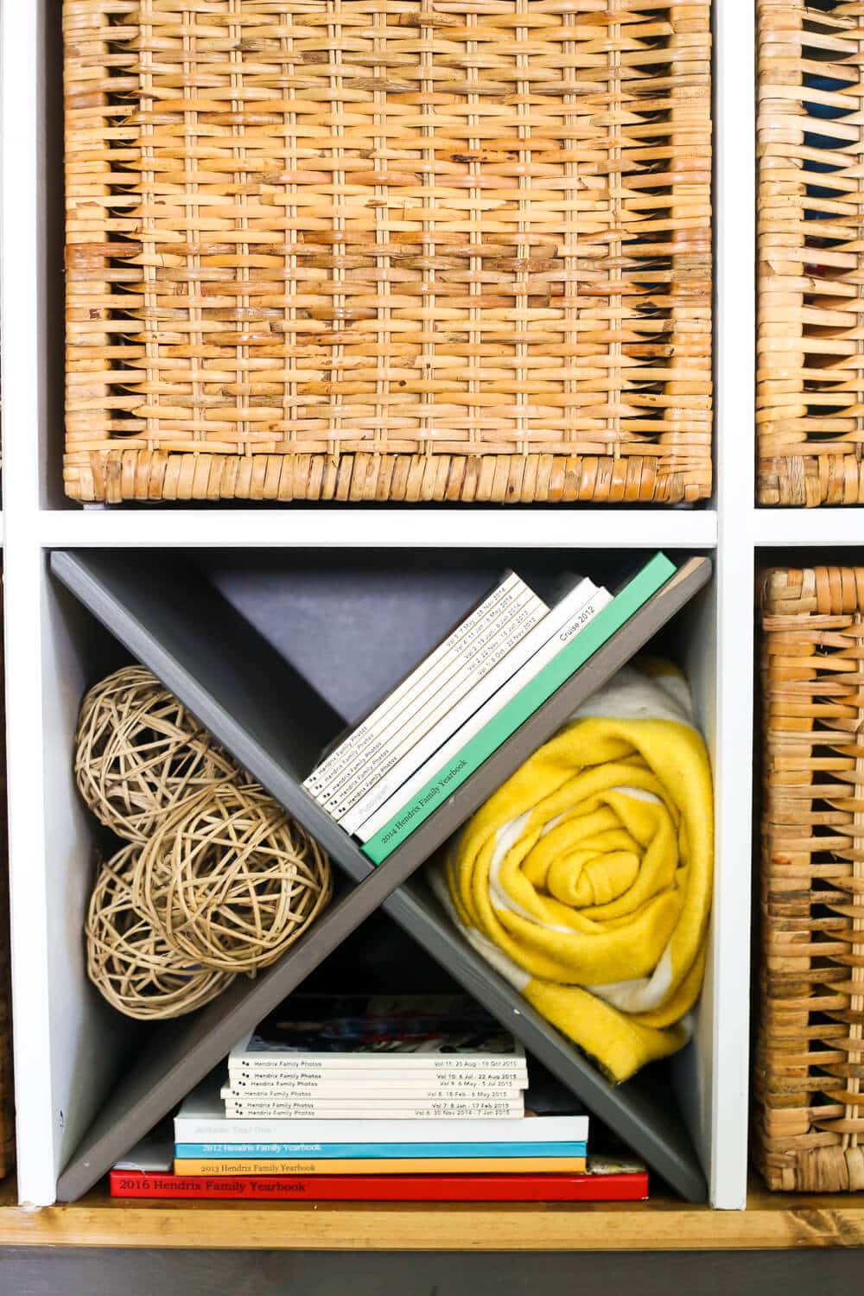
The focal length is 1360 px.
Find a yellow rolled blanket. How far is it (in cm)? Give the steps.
Pixel: (600, 870)
Edges: (581, 1045), (631, 663)
Apparent span = sqrt((631 - 581)^2 + (1045 - 663)^2) = 385 px
Real span ≈ 19.8 cm
Distance = focal length * real span / apparent span = 1360 * 19.8 / 385 = 69.9 cm
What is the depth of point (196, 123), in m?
0.677
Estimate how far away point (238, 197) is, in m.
0.679
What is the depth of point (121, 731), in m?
0.721
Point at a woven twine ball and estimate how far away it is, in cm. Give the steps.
Pixel: (232, 879)
Edges: (142, 858), (328, 897)
Apparent span = sqrt((328 - 142)^2 + (897 - 858)^2) = 190 px
Real span ≈ 9.9 cm
Distance = focal length * real span / apparent span = 1360 * 9.9 / 190 = 70.9 cm
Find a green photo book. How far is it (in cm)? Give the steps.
Pixel: (517, 709)
Edges: (370, 857), (670, 562)
Apparent span = sqrt((670 - 370)^2 + (857 - 562)^2) = 421 px
Real span ≈ 21.3 cm
Distance = focal length * real span / apparent span = 1360 * 21.3 / 421 = 68.8 cm
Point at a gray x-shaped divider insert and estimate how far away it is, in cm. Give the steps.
Pixel: (279, 764)
Edges: (103, 551), (693, 1199)
Apparent span = sqrt((693 - 103)^2 + (1199 - 551)^2) = 876 px
Real span ≈ 44.7 cm
Distance = focal length * real span / apparent span = 1360 * 44.7 / 876 = 69.4 cm
